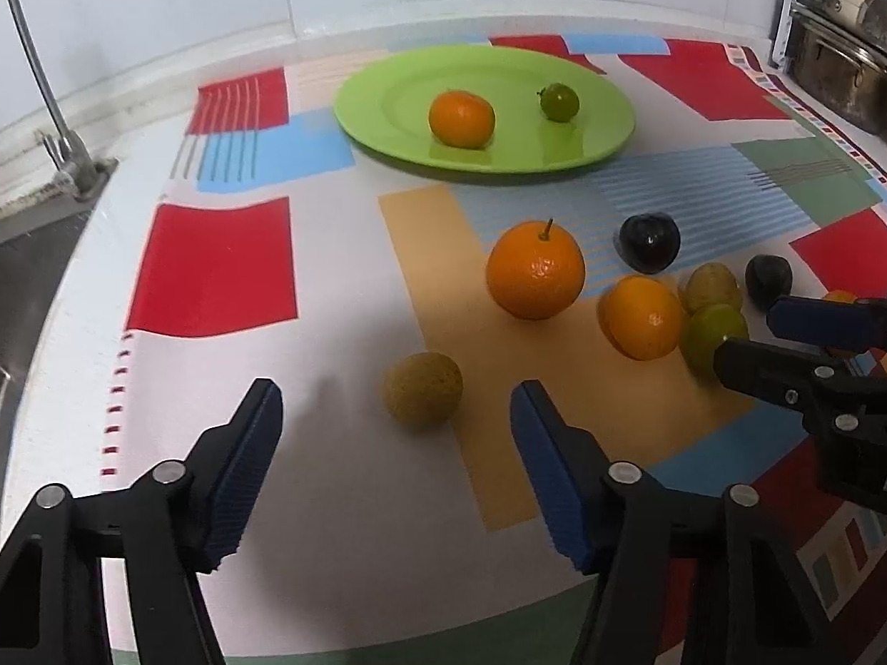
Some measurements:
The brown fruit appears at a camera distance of 0.138 m.
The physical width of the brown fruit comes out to 0.028 m.
